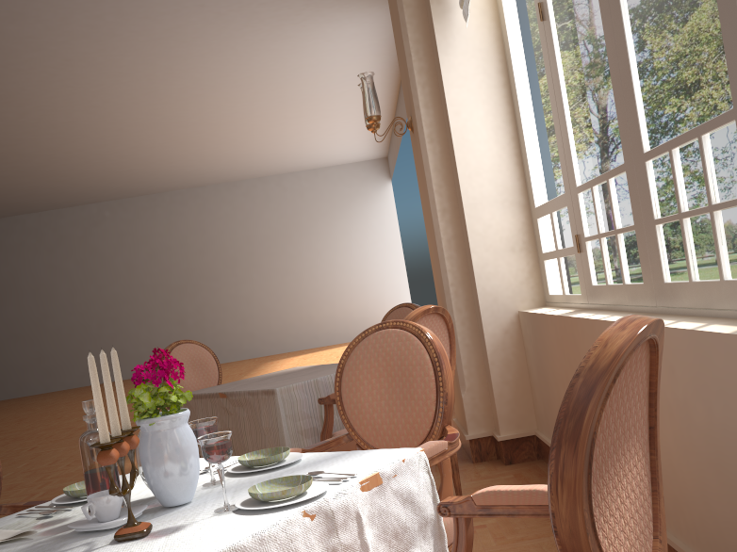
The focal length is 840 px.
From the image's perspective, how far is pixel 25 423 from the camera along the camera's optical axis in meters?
11.9

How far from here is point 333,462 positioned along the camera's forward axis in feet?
5.81

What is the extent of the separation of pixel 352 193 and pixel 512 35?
1486 centimetres

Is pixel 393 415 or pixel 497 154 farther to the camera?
pixel 497 154

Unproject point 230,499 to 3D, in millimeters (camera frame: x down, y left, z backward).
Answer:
(423, 261, -1577)

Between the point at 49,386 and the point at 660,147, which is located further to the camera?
the point at 49,386

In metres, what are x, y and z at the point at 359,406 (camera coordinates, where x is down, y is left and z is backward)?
(0.38, 0.03, -2.44)

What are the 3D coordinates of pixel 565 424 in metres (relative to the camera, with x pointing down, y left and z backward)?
(0.18, -0.24, -1.02)

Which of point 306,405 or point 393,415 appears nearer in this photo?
point 393,415

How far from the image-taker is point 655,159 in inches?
100

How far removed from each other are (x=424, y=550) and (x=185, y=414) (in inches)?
22.1

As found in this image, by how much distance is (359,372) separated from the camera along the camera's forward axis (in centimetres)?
244

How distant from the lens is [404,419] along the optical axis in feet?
7.72

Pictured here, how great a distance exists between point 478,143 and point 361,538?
125 inches

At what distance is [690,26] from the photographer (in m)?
2.16

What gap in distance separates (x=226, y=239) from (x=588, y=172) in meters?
16.2

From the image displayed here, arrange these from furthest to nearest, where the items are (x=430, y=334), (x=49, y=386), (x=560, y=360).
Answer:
(x=49, y=386) → (x=560, y=360) → (x=430, y=334)

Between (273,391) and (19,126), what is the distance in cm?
932

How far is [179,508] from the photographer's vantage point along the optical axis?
1.58 metres

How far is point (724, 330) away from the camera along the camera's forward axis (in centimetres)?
191

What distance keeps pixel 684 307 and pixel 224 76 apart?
904 cm

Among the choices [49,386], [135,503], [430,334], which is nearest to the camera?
[135,503]

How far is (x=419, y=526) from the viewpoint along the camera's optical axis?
169cm
